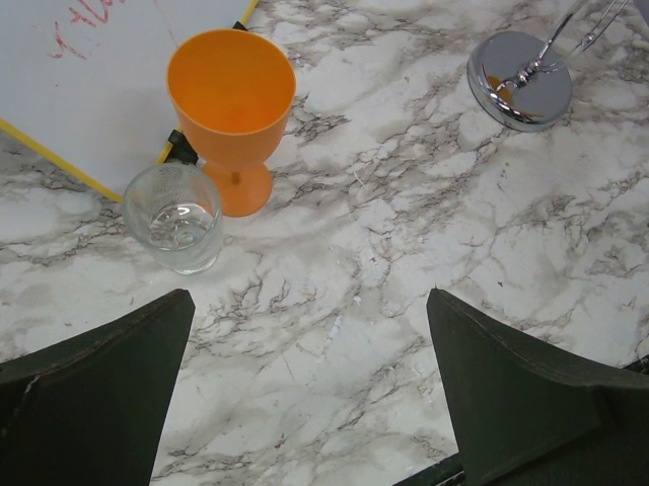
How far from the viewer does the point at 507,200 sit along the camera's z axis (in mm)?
485

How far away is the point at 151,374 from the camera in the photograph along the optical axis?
0.12m

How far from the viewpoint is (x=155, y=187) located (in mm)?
305

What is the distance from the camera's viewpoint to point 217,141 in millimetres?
261

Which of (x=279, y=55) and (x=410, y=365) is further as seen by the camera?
(x=410, y=365)

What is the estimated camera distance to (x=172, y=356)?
0.428 feet

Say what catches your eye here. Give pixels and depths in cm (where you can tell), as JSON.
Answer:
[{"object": "orange cup", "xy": [231, 111], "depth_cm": 33.2}, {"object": "table", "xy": [310, 304], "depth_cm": 40.2}, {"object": "small clear glass", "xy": [174, 218]}]

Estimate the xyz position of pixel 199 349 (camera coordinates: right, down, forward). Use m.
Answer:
(-0.120, 0.095, 0.369)

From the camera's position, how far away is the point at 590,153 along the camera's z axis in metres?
0.54

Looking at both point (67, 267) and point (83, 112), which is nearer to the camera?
point (83, 112)

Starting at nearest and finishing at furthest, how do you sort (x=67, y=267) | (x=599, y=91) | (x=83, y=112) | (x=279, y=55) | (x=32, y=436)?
(x=32, y=436) < (x=279, y=55) < (x=83, y=112) < (x=67, y=267) < (x=599, y=91)

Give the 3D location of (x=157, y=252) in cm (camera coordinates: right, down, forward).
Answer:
(-12.0, 0.3, 27.8)

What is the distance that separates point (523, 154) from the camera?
51.0cm

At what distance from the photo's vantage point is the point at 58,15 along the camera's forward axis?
292 millimetres

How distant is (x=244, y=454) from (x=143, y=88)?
0.34 meters

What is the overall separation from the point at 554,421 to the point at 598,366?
2.0cm

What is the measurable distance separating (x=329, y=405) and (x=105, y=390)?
317 millimetres

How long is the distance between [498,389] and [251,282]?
326mm
